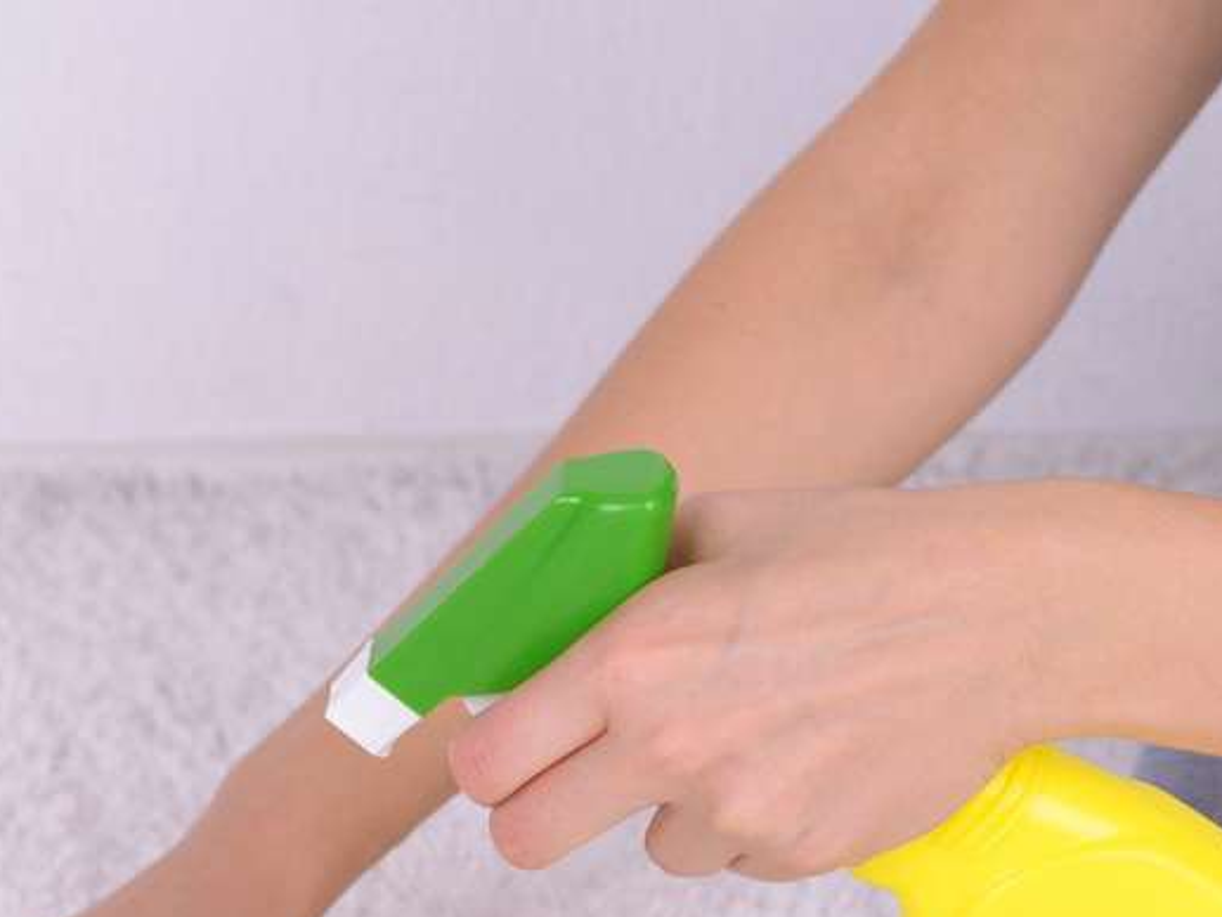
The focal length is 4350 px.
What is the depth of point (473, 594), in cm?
89.3
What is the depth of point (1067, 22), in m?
1.060
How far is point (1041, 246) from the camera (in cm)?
108.3
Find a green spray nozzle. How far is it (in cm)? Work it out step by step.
Location: (514, 594)
Edges: (339, 729), (672, 469)
Apparent size = sqrt((672 - 339)^2 + (729 - 469)^2) = 422 px
Physical size: about 8.7 cm
Distance = focal length * physical size / apparent size = 4350 * 8.7 / 422 = 89.7 cm
